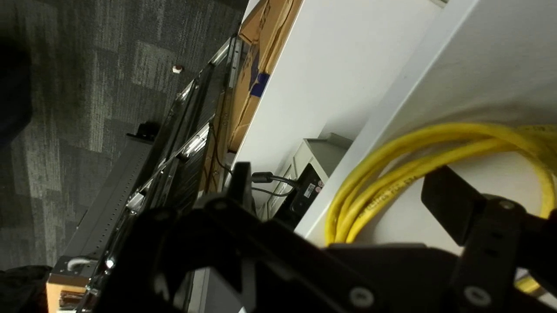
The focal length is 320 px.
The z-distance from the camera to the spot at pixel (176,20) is 139 cm.
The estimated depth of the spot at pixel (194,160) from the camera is 73 cm.
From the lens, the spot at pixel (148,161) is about 107 cm away.
